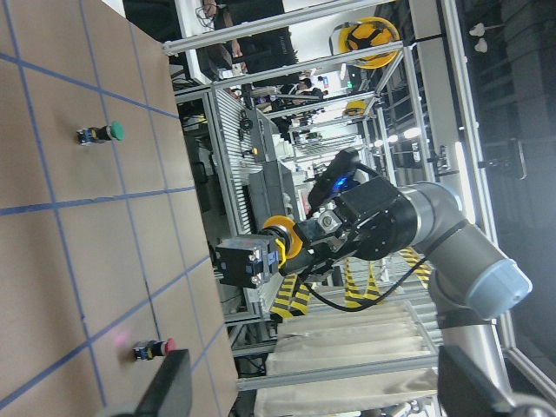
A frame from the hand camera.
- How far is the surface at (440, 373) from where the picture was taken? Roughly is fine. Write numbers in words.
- Fourteen centimetres
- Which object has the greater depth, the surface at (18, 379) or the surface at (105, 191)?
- The surface at (105, 191)
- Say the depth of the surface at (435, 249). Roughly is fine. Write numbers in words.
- Fifty-four centimetres
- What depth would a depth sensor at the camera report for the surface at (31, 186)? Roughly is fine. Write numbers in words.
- Sixty-one centimetres
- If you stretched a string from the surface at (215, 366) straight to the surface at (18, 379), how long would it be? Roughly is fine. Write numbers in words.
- Seventy centimetres
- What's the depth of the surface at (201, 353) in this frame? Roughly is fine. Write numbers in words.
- One hundred nine centimetres
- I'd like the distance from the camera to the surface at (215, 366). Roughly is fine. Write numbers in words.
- One hundred sixteen centimetres
